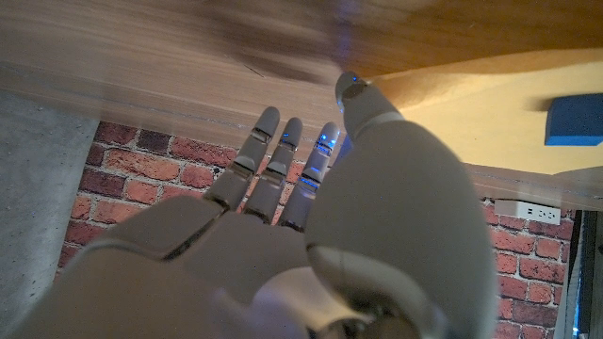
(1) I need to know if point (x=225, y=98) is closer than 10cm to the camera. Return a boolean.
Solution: False
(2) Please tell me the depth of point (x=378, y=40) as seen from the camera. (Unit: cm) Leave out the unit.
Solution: 12.2
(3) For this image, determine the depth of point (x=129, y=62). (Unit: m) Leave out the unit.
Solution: 0.209
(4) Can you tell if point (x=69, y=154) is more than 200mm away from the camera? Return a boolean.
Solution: True
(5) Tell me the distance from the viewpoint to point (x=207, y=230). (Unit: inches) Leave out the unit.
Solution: 2.6
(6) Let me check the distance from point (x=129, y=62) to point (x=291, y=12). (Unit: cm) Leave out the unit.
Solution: 19.4
